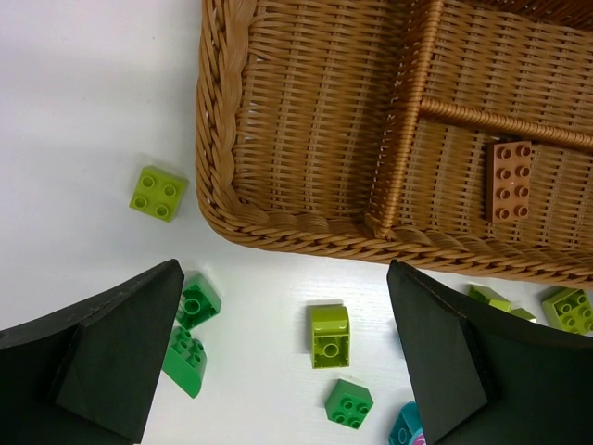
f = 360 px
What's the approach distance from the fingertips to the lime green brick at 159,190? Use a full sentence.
The along-axis distance from the fingertips to the lime green brick at 159,190 works out to 105mm.
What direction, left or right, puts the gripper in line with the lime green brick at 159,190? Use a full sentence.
To center on the lime green brick at 159,190, the arm must translate left.
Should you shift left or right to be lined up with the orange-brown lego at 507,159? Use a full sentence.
The side of the gripper that the orange-brown lego at 507,159 is on is the right.
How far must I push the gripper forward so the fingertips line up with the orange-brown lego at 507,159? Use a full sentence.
Moving straight along its axis, the tool tip reaches the level of the orange-brown lego at 507,159 after 134mm.
